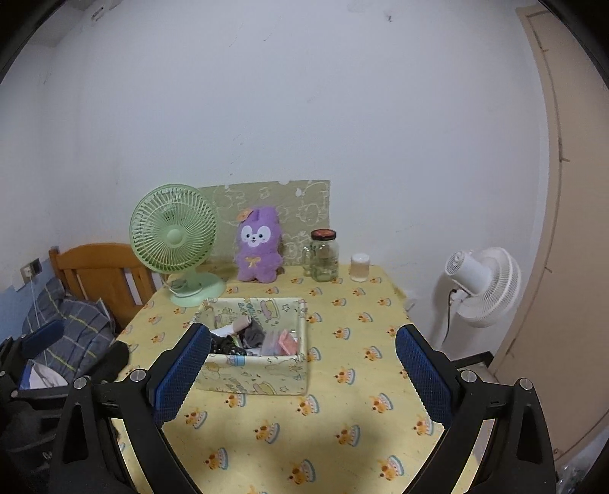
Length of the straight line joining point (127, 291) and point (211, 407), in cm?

82.2

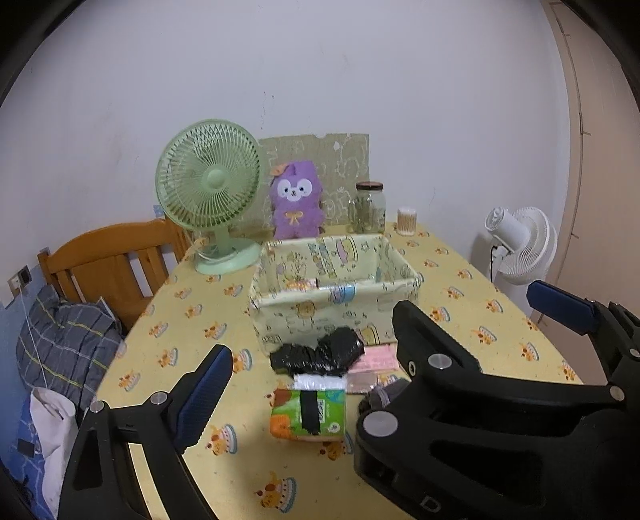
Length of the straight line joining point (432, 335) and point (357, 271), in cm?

33.8

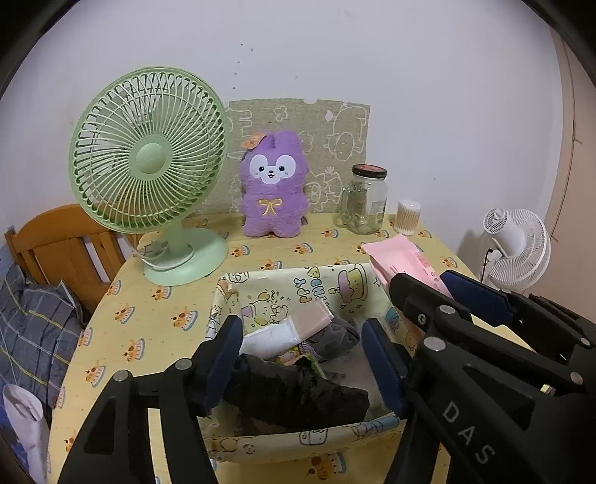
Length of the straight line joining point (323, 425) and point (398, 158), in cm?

57.9

